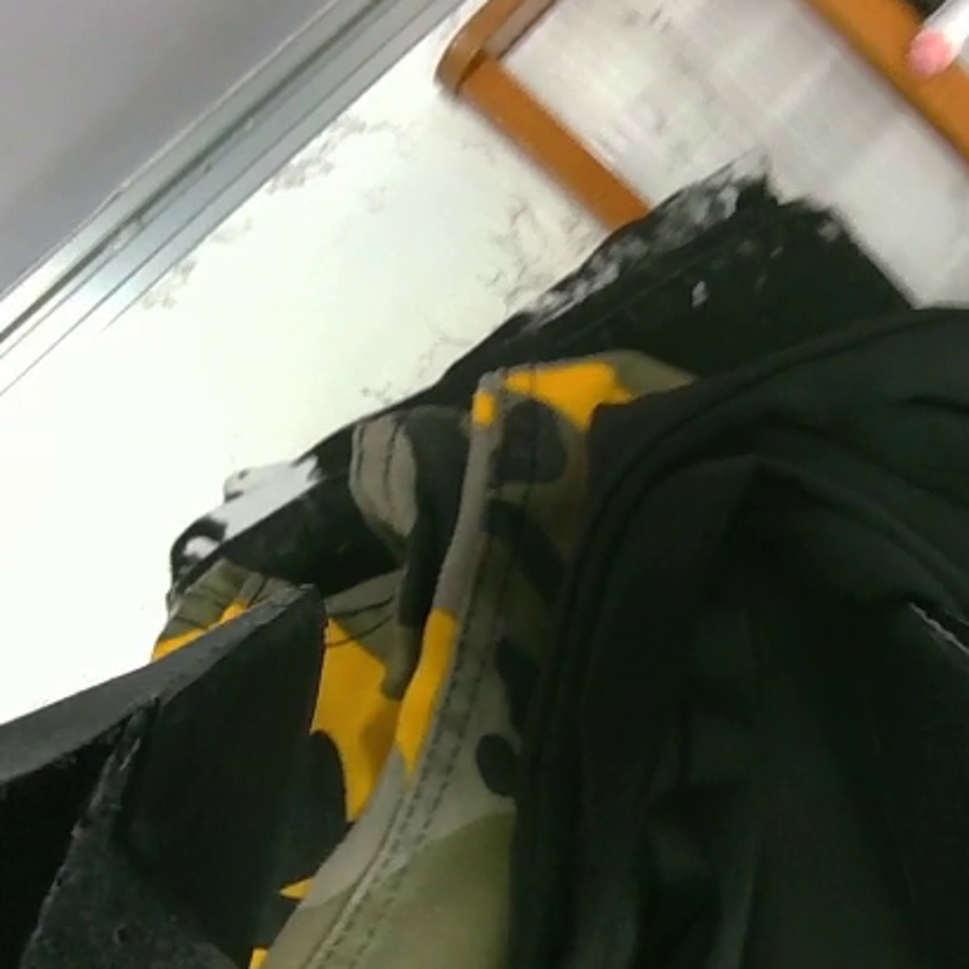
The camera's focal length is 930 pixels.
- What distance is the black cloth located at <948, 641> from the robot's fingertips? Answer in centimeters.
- Around 5.7 centimeters
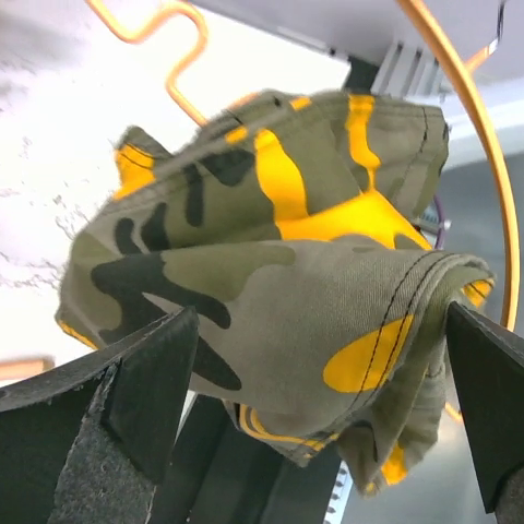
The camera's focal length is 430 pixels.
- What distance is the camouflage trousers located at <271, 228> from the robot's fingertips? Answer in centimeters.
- Around 6.5 centimeters
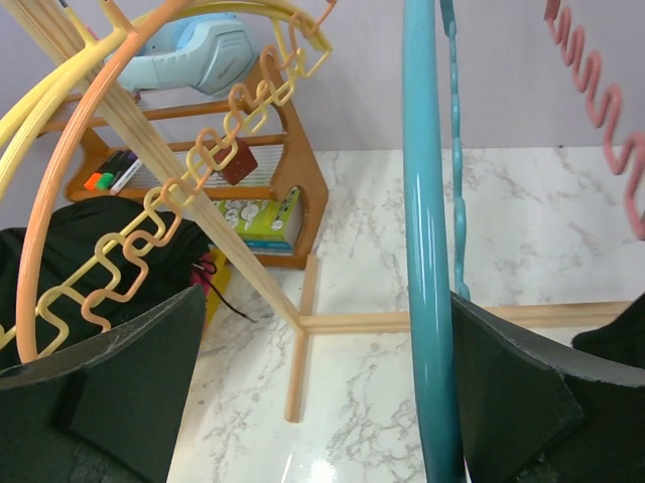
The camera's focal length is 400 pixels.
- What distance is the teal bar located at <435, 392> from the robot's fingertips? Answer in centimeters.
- Around 6.1 centimeters
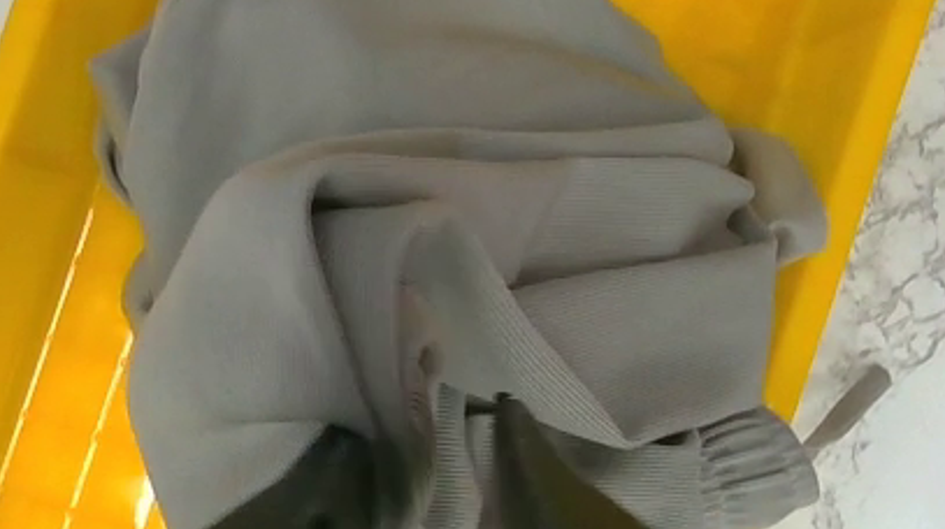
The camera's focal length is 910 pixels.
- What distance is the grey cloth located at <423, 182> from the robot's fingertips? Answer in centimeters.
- Around 5.6 centimeters
